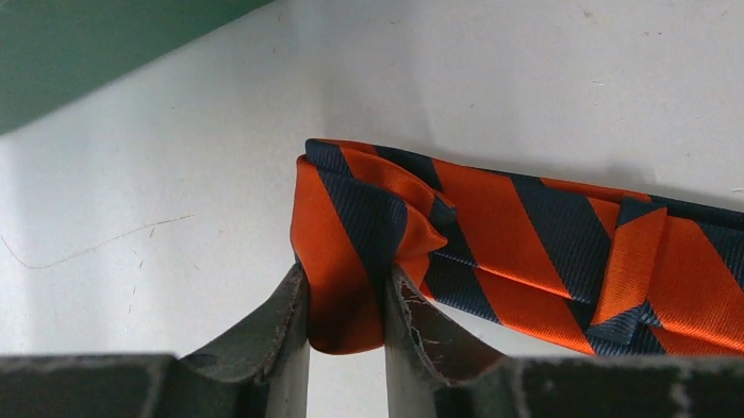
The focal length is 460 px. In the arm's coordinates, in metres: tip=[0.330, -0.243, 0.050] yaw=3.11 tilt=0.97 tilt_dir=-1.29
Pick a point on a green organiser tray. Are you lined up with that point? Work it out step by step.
Green organiser tray: pixel (27, 31)
Where the gripper would land if lowered straight down: (392, 264)
Gap right in the picture ≈ -0.133 m
Gap up in the picture ≈ 0.094 m
Picture right, in the arm's axes = (cos(yaw), sin(yaw)) = (cos(3.11), sin(3.11)) = (-1.000, 0.032)
Picture up, in the arm's axes = (-sin(yaw), cos(yaw)) = (-0.032, -1.000)
Move = gap right * picture right + gap up * picture up = -0.133 * (-1.000, 0.032) + 0.094 * (-0.032, -1.000) = (0.130, -0.098) m
Target = tip + move = (0.330, -0.243) + (0.130, -0.098) = (0.460, -0.341) m
Length of the move = sqrt(0.130^2 + (-0.098)^2) = 0.163 m
Lined up (within 0.02 m)? 0.163 >= 0.02, so no
